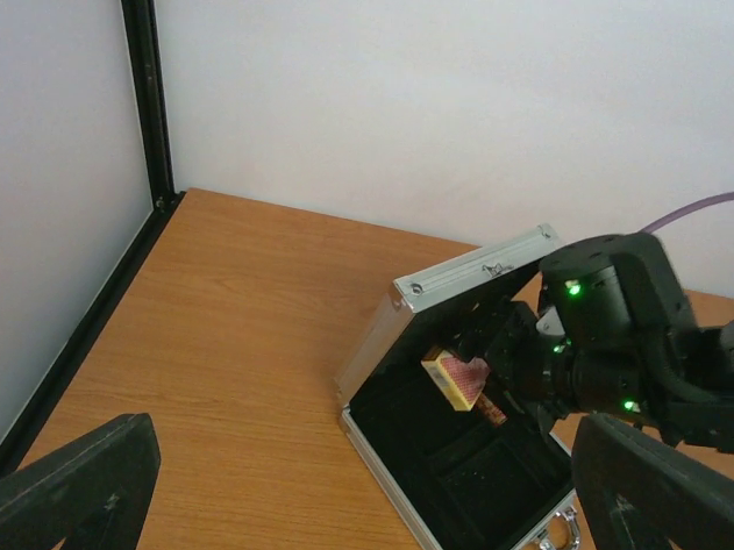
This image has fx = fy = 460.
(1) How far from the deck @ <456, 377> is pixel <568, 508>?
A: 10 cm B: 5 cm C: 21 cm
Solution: C
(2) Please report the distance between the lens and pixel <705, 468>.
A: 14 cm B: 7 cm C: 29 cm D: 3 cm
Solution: B
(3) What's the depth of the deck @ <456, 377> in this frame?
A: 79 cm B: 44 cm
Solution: B
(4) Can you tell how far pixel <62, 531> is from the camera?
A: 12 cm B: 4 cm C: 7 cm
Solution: C
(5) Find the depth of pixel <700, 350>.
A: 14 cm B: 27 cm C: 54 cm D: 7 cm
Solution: B
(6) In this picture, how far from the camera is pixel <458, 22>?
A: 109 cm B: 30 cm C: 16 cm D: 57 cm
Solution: D
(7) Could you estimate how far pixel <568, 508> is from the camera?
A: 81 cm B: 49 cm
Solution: B
